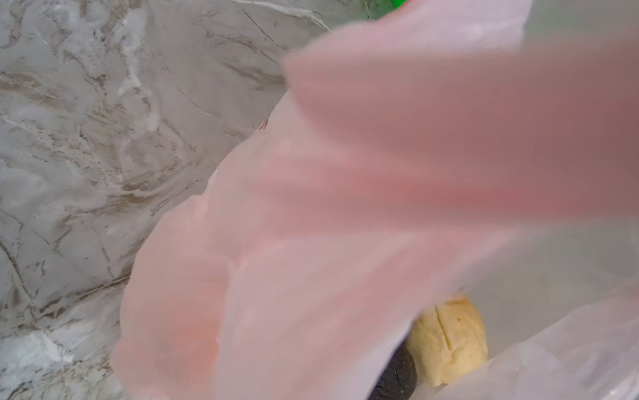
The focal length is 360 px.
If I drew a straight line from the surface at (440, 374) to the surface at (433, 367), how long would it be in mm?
9
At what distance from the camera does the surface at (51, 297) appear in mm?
245
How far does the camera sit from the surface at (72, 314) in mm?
246
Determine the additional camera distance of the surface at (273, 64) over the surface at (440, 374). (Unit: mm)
135
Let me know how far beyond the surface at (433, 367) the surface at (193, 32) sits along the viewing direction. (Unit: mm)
111
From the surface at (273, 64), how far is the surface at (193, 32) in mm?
92
